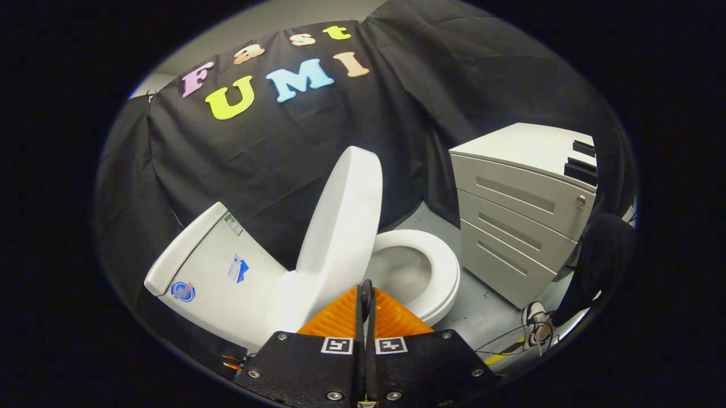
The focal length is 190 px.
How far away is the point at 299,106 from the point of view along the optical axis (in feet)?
2.647

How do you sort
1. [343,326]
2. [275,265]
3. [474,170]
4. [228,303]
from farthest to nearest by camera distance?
1. [275,265]
2. [474,170]
3. [228,303]
4. [343,326]

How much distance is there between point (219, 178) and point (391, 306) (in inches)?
42.31

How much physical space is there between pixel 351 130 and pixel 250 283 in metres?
0.962

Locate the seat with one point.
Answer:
(439, 271)

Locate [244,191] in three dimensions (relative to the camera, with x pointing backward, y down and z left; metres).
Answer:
(-0.829, -0.122, 0.662)

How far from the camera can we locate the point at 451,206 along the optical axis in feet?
3.592

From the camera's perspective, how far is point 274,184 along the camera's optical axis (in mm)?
884

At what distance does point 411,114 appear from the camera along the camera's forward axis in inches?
38.47

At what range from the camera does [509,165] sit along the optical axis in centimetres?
25.2

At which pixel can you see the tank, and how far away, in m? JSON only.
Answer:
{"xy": [216, 267], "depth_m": 0.241}

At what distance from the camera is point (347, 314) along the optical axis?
0.100 metres

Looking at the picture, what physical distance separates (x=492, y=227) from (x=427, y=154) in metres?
0.833

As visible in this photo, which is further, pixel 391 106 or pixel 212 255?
pixel 391 106

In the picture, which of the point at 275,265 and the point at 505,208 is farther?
the point at 275,265

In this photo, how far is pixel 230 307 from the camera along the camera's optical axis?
21.1cm

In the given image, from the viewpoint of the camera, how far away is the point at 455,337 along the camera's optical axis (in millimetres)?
62

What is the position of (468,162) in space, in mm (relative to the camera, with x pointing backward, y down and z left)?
(-358, -126, -224)

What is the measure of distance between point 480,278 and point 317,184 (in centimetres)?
91.6
